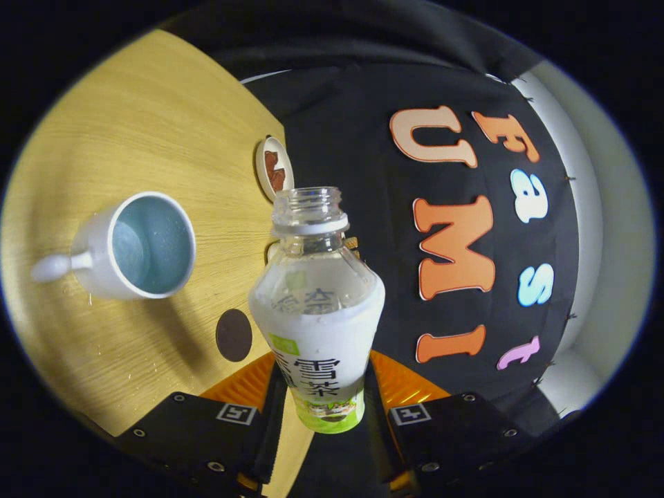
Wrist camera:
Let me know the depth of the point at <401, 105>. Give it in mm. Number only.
720
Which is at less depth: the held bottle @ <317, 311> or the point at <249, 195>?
held bottle @ <317, 311>
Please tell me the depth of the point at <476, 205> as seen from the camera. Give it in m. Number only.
0.662
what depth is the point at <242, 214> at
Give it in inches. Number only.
18.5
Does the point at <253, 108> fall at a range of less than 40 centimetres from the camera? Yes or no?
No.
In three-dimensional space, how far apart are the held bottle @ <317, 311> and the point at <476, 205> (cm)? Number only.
80.0
